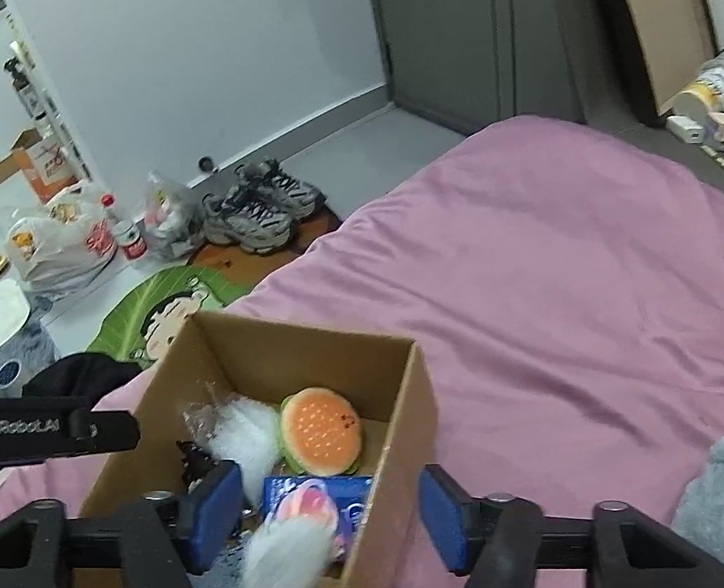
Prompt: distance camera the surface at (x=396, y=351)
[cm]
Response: That's 28.6 cm.

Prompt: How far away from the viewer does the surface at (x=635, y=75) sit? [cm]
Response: Somewhere near 58.8 cm.

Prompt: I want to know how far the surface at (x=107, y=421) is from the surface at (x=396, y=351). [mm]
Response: About 162 mm apart.

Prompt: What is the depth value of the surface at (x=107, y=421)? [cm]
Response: I'd say 16.7 cm.

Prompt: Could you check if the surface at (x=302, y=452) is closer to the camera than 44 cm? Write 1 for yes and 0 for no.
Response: 1

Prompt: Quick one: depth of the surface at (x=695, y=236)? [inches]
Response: Looks like 15.7 in.

